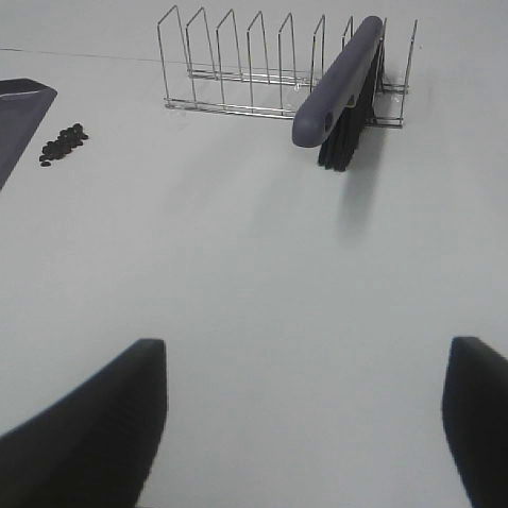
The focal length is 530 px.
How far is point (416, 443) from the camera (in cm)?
37.1
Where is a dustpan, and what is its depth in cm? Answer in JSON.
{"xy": [3, 132], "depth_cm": 61.3}
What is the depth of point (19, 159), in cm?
58.1
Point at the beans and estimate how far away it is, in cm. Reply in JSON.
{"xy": [62, 145], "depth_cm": 59.8}
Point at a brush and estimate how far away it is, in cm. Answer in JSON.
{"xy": [337, 90], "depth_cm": 45.8}
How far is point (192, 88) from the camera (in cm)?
68.9
